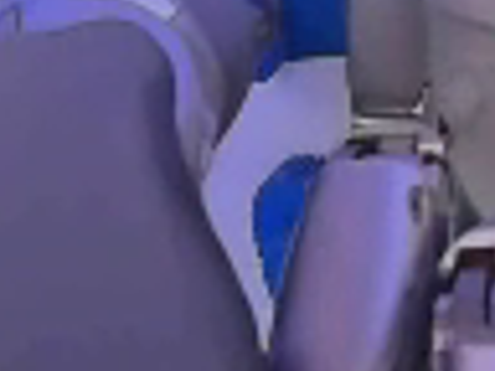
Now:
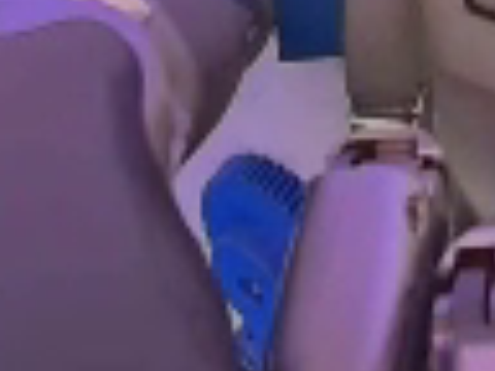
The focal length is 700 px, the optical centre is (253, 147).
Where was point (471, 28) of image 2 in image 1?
out of view
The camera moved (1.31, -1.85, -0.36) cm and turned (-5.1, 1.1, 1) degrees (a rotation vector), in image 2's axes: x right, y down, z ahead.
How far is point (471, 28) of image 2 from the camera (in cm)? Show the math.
In image 1: out of view, so can't triangulate
Depth: about 12.9 cm
